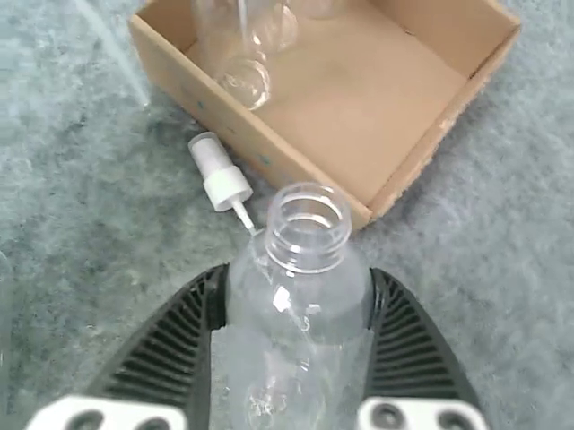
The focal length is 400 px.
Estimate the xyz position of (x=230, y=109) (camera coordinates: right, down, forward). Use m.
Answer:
(-0.031, -0.051, 0.193)

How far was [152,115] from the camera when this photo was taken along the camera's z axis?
0.24 m

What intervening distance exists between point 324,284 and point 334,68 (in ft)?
0.62

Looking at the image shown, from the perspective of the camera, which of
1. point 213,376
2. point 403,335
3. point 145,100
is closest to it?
point 403,335

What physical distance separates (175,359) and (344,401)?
0.14 m

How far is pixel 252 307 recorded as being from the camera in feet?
0.39

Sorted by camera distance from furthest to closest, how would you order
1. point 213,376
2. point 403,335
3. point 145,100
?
point 145,100
point 213,376
point 403,335

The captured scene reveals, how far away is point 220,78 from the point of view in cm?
25.2

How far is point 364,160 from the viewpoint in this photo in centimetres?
25.1

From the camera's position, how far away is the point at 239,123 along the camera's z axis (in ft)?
0.65

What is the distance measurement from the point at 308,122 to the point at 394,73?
7.1cm

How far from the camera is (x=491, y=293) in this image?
242 mm

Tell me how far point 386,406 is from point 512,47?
1.003 feet

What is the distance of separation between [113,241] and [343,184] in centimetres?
13.5

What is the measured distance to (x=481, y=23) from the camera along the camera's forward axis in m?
0.24

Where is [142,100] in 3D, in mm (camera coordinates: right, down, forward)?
(-93, -70, 245)

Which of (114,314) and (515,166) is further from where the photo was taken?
(515,166)

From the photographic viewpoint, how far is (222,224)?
0.23 metres

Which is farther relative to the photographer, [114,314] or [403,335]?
[114,314]

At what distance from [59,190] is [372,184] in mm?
179

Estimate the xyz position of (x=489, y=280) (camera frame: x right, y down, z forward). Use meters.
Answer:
(0.116, 0.039, 0.244)

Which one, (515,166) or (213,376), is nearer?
(213,376)

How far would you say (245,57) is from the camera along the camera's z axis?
0.26m
